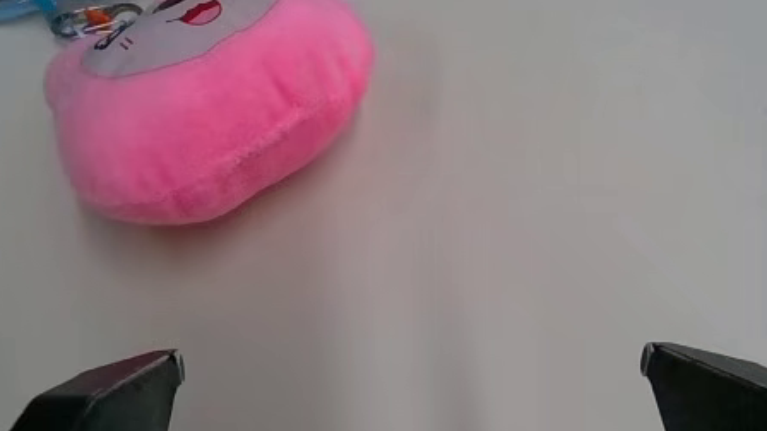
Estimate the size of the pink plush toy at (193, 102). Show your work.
Real size: about 9.7 cm
Edges: (69, 175), (350, 12)
Size in pixels = sqrt((350 - 69)^2 + (175 - 12)^2) = 325 px
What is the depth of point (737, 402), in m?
0.078
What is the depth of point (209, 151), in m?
0.185
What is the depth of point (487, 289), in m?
0.215
